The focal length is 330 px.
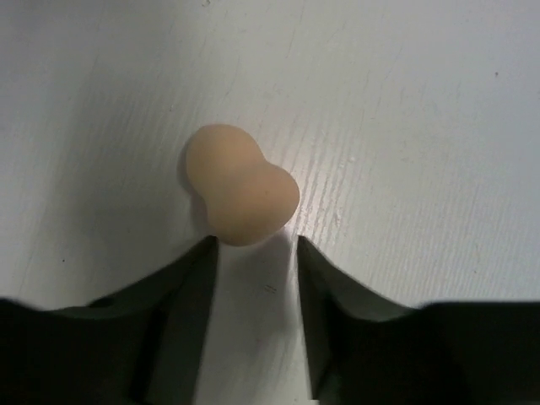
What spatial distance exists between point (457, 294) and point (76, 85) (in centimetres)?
21.8

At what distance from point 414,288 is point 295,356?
0.07m

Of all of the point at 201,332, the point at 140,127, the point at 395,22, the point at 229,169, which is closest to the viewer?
the point at 201,332

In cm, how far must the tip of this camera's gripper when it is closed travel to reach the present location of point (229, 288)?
2.8

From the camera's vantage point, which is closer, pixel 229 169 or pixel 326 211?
pixel 229 169

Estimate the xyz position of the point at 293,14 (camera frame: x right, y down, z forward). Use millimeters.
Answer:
(12, -97, 165)

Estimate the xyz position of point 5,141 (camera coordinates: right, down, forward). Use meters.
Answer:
(-0.117, -0.029, 0.144)

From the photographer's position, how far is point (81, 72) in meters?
0.15

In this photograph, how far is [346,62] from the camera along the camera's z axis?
0.554 feet

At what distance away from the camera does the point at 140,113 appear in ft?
0.50

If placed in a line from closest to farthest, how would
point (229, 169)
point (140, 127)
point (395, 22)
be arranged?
point (229, 169) < point (140, 127) < point (395, 22)

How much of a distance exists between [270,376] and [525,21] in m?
0.24

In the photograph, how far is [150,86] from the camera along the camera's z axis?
154 mm

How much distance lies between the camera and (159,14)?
155 mm

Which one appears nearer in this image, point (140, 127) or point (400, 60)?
point (140, 127)

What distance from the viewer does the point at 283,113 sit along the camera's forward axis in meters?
0.16

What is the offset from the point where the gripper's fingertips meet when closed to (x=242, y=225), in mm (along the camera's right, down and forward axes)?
(-4, -10, -24)

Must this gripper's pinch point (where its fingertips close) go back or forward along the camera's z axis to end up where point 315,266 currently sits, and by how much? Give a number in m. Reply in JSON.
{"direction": "back", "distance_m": 0.041}

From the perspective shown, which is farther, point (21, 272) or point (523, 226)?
point (523, 226)

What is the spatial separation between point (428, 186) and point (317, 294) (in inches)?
4.67

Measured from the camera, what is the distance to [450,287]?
17.7cm

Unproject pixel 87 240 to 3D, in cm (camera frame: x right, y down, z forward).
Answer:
(-8.3, 1.5, 14.9)

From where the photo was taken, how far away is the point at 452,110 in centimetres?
17.8

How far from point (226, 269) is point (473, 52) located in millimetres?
178

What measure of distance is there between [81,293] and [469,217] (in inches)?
7.86

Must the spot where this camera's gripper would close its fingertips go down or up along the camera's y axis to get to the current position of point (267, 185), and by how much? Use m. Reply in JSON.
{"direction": "up", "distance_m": 0.025}

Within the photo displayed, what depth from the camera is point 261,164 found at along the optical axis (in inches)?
5.30
